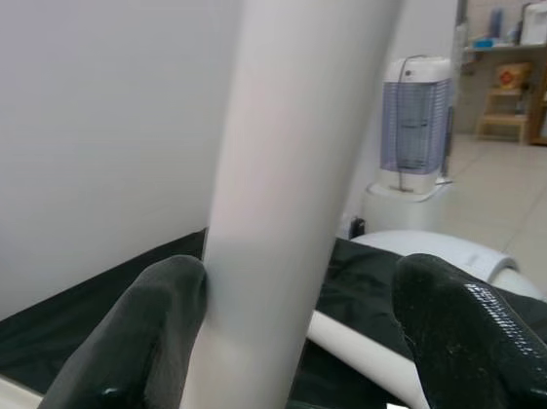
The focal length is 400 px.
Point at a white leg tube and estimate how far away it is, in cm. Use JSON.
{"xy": [309, 54], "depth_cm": 7.7}
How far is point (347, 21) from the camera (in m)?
0.074
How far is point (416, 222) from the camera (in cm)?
101.8
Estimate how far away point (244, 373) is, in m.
0.096
